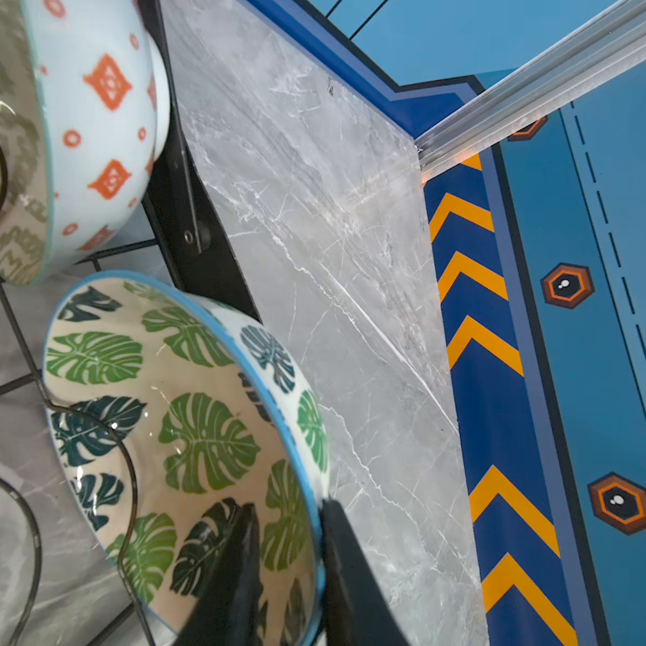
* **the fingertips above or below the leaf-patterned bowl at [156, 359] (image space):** below
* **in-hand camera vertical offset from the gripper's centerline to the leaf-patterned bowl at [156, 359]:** up by 4 mm
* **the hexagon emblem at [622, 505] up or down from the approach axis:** down
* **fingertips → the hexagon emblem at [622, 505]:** 399 mm
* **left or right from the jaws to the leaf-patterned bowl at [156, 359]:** left
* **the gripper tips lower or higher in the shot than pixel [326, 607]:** higher
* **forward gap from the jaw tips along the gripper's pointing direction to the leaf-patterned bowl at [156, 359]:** 67 mm
